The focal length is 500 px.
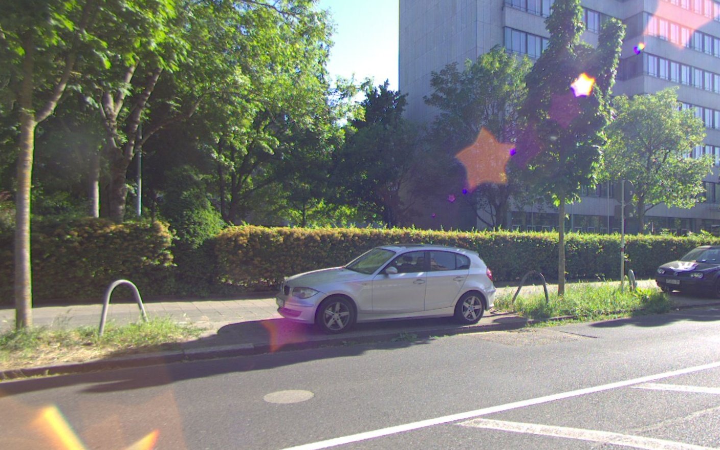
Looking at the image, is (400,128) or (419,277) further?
(400,128)

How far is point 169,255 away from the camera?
40.6 ft

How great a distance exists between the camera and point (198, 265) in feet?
39.9

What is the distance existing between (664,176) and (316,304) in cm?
3210

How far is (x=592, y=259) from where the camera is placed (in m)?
17.8

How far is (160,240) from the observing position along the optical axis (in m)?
11.7

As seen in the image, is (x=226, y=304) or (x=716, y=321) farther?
(x=226, y=304)

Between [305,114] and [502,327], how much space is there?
8040 mm

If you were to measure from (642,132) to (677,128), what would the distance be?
188cm

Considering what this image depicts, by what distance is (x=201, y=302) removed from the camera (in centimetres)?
1180

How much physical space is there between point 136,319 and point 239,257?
3211 mm

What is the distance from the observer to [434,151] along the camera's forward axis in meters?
30.8

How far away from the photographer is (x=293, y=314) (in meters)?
8.30

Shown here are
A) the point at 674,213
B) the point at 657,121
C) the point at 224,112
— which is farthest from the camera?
the point at 674,213

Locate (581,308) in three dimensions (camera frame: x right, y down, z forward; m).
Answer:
(4.80, 1.76, 10.50)

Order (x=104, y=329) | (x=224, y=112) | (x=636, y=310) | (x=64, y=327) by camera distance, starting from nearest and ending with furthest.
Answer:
(x=104, y=329), (x=64, y=327), (x=636, y=310), (x=224, y=112)

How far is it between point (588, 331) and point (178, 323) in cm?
723

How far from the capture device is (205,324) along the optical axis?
9051 millimetres

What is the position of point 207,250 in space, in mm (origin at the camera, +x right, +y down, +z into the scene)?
(-3612, 582, 12515)

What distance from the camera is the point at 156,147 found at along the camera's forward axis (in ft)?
75.7

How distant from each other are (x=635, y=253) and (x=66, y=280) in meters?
18.6

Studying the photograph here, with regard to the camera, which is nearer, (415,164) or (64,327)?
(64,327)

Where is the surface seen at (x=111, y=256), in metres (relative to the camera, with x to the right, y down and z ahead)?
(-5.23, 0.65, 11.29)
